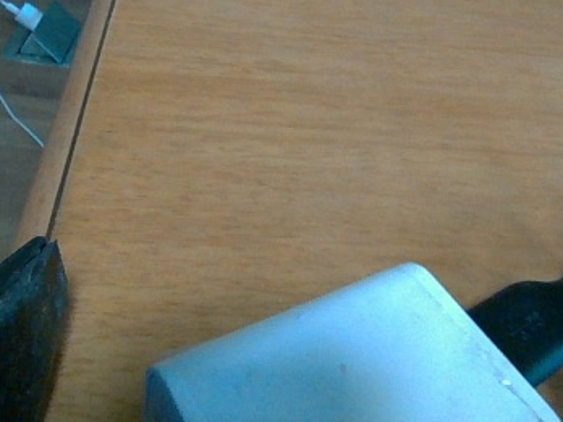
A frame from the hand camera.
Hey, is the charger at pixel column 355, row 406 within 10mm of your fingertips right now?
No.

